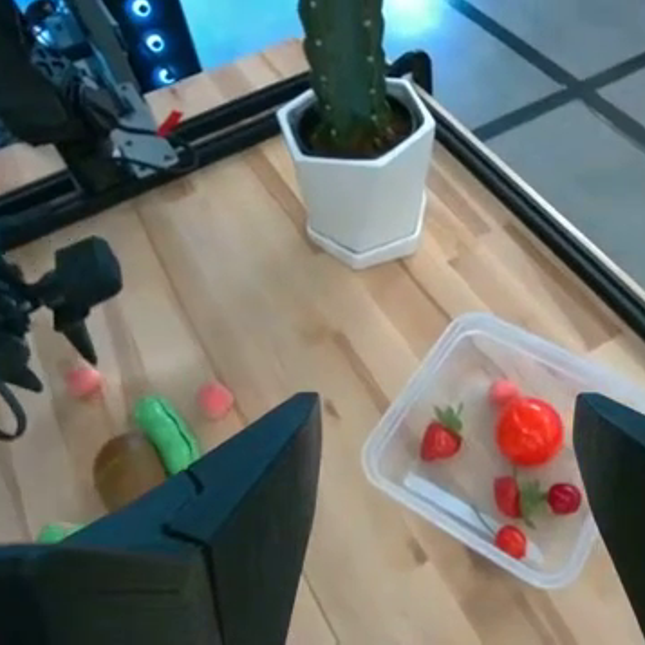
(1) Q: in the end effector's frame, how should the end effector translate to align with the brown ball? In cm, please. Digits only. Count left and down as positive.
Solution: [+22.9, +21.1]
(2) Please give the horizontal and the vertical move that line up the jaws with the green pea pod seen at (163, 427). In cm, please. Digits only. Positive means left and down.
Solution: [+21.5, +20.2]
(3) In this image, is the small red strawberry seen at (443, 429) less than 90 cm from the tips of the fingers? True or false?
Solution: True.
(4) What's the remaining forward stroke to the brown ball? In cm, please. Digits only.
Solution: 28.9
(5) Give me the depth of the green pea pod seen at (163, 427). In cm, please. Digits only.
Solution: 48.9
